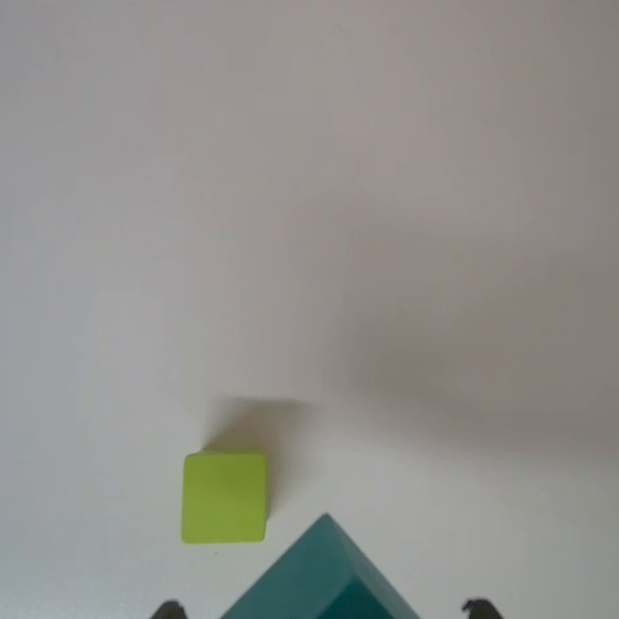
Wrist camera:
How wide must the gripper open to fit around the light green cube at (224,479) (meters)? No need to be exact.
0.03
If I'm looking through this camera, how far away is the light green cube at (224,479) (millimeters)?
166
